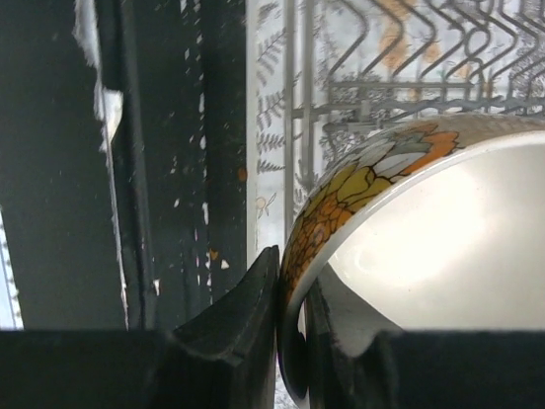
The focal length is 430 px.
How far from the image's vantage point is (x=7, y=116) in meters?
0.233

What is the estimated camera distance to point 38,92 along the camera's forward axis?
236mm

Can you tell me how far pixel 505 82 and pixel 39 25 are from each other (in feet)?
1.234

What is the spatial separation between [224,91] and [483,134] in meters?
0.211

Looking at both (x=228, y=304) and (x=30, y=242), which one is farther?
(x=30, y=242)

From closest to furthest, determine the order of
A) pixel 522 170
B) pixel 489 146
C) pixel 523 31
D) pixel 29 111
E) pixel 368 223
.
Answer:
pixel 489 146
pixel 522 170
pixel 368 223
pixel 29 111
pixel 523 31

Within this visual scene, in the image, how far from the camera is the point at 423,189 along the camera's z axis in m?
0.154

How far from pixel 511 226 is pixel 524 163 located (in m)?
0.031

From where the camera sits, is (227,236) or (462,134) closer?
(462,134)

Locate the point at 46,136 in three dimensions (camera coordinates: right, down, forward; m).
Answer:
(-0.126, -0.038, 0.243)

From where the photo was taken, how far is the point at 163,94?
0.869 feet

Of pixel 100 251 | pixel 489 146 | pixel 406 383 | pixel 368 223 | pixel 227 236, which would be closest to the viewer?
pixel 406 383

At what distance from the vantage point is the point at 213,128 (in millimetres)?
286

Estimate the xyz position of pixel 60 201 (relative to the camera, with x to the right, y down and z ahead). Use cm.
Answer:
(-12.3, -0.2, 25.5)

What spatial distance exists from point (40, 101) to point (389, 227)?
19.8 centimetres

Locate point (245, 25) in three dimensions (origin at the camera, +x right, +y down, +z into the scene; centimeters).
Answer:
(-1.7, -11.6, 27.6)

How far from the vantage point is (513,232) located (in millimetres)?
154

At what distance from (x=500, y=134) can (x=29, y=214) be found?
9.72 inches

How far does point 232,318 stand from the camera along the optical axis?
84 mm

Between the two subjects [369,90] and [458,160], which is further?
[369,90]

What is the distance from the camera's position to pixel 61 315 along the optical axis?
0.273 m

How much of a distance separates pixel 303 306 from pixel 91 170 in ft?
0.679

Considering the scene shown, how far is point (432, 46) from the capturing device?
0.341 metres
